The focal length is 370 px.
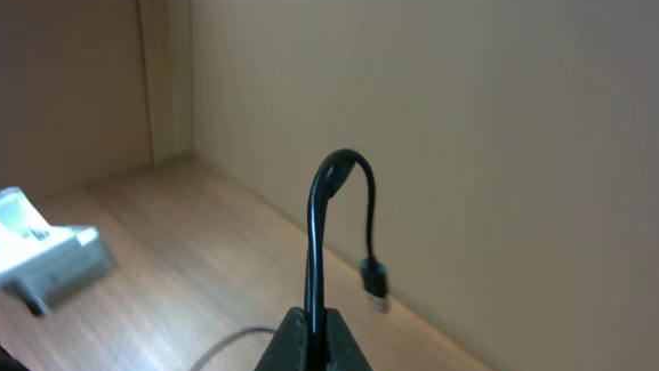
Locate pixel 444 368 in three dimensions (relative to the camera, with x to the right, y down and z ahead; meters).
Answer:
(0.186, 0.295, 0.598)

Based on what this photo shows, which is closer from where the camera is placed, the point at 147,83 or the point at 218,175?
the point at 147,83

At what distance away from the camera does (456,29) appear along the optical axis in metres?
0.47

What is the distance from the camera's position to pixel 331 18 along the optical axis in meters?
0.57

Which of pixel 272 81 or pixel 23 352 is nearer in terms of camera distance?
pixel 23 352

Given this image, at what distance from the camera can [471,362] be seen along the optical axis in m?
0.61

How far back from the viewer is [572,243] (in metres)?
0.47

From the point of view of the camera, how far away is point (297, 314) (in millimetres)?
85

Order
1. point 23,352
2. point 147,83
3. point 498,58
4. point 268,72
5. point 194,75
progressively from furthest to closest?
point 194,75
point 147,83
point 268,72
point 23,352
point 498,58

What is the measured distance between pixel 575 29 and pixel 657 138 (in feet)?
0.46

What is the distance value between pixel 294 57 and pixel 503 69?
343mm

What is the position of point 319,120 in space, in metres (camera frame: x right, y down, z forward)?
(-0.019, -0.116, 0.663)

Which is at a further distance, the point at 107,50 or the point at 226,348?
the point at 107,50

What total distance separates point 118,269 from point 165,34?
1.614 feet

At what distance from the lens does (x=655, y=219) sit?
41.3cm

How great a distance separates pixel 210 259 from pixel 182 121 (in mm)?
398

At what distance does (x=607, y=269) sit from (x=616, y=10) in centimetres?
29.4

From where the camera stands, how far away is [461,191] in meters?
0.54

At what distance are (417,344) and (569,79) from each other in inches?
17.77

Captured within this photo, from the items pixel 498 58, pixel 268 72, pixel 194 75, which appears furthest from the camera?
pixel 194 75

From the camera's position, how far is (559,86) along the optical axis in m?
0.42

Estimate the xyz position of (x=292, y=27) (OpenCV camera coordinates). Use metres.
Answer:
(-0.062, -0.266, 0.625)

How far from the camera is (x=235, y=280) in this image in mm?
658
